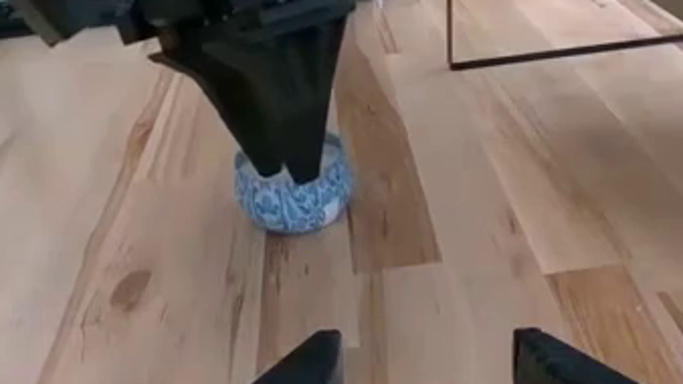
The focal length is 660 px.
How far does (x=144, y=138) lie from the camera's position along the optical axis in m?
0.472

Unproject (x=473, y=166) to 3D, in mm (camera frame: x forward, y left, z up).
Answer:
(391, -79, 15)

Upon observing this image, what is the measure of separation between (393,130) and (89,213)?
0.196m

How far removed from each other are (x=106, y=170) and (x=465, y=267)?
9.90 inches

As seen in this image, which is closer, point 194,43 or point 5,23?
point 194,43

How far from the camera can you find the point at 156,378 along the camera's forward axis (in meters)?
0.276

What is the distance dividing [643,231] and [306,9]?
0.197 metres

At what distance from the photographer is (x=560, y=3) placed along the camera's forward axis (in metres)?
0.619

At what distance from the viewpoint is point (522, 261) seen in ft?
1.022

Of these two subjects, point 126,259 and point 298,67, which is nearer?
point 298,67

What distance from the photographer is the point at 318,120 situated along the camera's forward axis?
293 millimetres

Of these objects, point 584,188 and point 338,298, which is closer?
point 338,298

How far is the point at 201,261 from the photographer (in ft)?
1.122

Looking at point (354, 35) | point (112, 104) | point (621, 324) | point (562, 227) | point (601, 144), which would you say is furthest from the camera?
point (354, 35)

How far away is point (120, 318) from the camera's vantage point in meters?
0.312

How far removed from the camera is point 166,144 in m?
0.460

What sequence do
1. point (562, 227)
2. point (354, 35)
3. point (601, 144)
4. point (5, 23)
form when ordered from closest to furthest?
1. point (562, 227)
2. point (601, 144)
3. point (354, 35)
4. point (5, 23)

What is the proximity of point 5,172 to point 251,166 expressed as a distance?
0.207m

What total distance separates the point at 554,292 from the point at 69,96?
0.430 meters

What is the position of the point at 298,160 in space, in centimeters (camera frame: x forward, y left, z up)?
(29.7, 1.9, 1.4)

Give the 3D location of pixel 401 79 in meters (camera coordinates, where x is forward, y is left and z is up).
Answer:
(0.509, -0.047, 0.085)

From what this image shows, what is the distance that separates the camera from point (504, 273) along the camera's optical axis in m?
0.306

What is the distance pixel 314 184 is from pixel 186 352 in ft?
0.336
